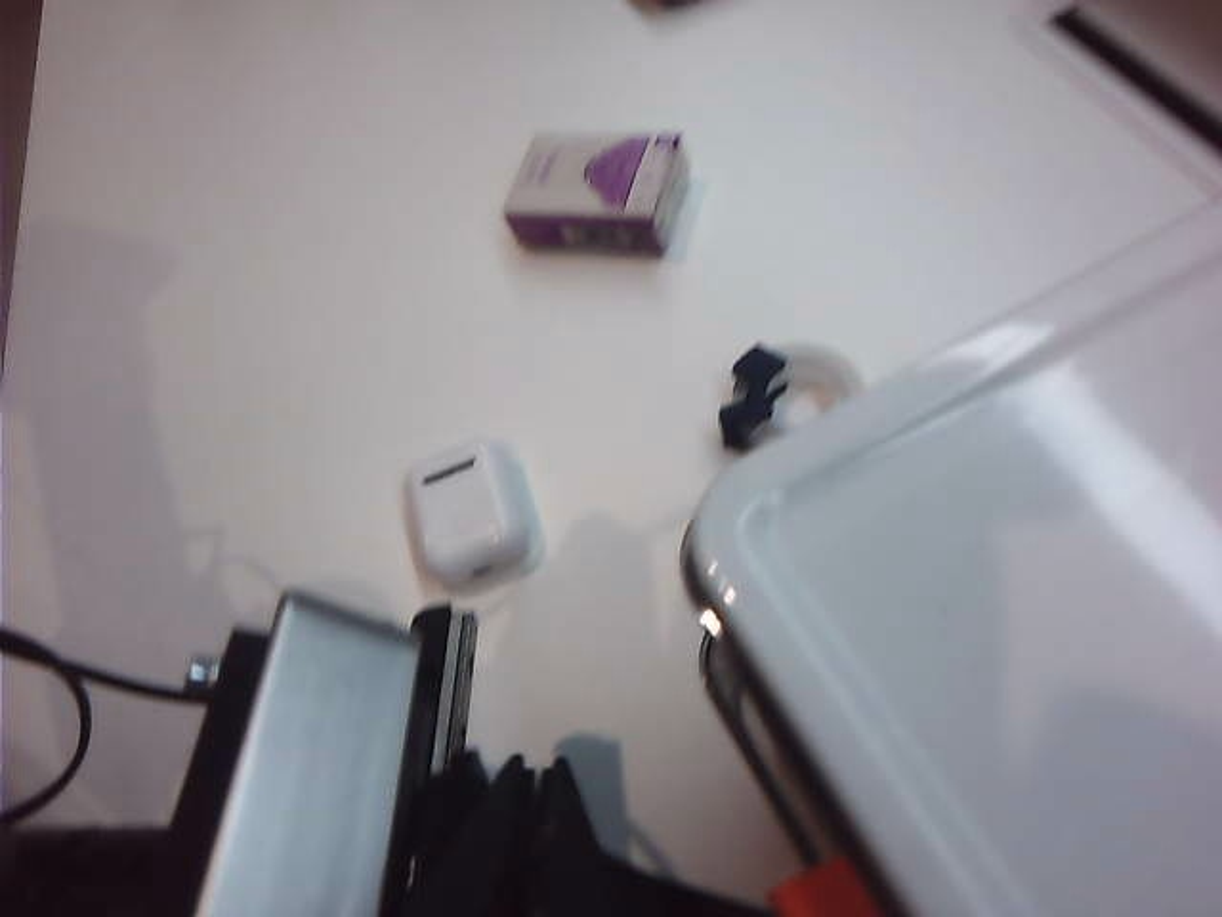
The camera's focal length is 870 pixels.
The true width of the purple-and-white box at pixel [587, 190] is 5.3 centimetres.
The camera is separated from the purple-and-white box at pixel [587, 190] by 39.1 centimetres.
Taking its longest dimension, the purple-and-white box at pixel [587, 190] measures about 7.9 centimetres.
